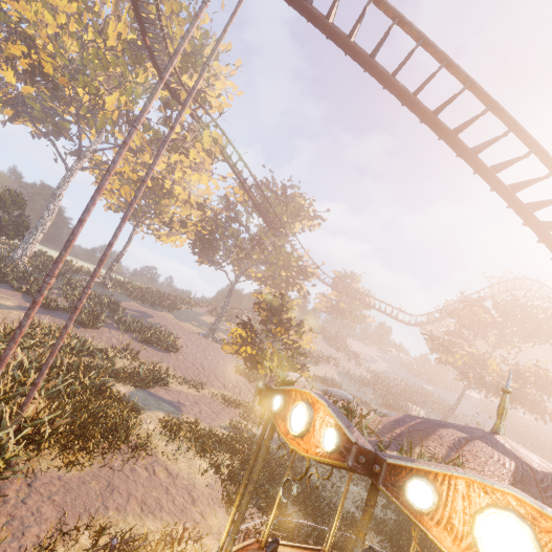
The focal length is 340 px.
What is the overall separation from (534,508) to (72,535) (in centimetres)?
823

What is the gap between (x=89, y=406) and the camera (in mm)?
11104

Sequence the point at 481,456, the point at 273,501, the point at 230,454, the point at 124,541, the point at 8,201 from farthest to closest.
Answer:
the point at 8,201 > the point at 230,454 > the point at 273,501 > the point at 124,541 > the point at 481,456

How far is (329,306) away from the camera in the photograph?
59.2 m

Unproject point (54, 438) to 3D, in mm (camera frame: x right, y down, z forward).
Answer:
(-5844, 4275, 8733)

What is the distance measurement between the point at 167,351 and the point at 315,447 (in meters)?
23.7

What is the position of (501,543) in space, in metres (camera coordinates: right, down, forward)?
(1.58, 1.88, 2.50)

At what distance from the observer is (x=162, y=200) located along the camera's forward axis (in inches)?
1558

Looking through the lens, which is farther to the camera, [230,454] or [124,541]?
[230,454]

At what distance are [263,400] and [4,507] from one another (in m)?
6.11

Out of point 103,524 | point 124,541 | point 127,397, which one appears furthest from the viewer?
point 127,397

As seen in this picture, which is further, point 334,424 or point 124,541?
point 124,541

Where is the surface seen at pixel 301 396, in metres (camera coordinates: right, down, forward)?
(0.30, 1.49, 4.23)

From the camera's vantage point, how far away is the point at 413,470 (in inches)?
116

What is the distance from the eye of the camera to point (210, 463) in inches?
457

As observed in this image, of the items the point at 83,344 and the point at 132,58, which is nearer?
the point at 83,344

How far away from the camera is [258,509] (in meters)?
11.2

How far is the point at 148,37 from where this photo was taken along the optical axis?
23.5 m

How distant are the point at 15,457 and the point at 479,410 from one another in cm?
5791

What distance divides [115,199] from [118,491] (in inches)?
1378

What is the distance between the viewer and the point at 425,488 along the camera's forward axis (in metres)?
2.84

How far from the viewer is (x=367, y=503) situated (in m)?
3.25

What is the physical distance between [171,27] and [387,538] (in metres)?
39.1
